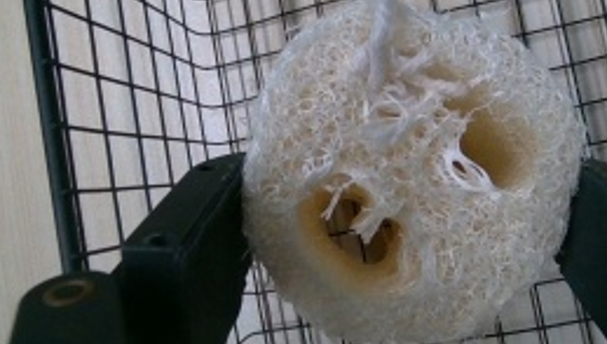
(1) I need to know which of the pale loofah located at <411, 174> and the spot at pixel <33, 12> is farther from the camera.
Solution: spot at pixel <33, 12>
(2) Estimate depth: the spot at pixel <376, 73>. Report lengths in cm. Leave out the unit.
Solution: 8.0
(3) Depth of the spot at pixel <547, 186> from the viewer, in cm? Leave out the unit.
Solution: 8.1
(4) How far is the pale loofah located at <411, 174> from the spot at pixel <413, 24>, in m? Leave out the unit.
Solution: 0.025
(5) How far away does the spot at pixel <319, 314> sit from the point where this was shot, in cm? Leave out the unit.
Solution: 8.8
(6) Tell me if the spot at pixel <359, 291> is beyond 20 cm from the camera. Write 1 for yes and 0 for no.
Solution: 0
